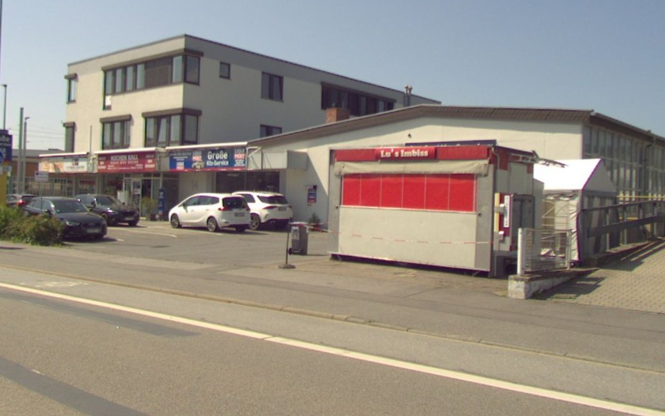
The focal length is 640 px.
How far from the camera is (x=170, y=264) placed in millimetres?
16447

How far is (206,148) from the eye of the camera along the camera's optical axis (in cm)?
3152

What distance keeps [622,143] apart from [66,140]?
3611 cm

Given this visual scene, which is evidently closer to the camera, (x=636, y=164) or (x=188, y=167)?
(x=636, y=164)

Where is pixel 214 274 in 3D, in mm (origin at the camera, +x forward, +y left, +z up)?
(14207, 2634, -1436)

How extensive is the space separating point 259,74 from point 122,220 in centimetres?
1696

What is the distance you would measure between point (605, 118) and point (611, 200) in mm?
5558

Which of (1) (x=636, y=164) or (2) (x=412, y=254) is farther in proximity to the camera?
(1) (x=636, y=164)

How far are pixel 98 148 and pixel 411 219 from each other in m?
32.9

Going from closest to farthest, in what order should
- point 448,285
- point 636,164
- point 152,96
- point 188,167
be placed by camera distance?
point 448,285
point 636,164
point 188,167
point 152,96

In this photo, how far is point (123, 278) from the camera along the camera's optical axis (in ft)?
45.2

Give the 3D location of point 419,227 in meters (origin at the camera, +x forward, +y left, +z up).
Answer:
(15.09, -1.96, -0.43)

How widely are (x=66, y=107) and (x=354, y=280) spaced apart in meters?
38.8

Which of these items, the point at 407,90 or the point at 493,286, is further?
the point at 407,90

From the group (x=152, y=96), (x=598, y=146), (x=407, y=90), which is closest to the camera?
(x=598, y=146)

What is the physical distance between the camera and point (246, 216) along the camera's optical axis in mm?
28139

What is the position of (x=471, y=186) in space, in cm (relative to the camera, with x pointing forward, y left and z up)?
(1436, -297, 46)

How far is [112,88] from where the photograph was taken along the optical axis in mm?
48354

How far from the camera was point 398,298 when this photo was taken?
1136 centimetres

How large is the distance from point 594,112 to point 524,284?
1139 cm

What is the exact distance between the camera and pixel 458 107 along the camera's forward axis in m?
26.0

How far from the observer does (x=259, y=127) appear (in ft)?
138

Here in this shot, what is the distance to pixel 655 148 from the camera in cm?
3051
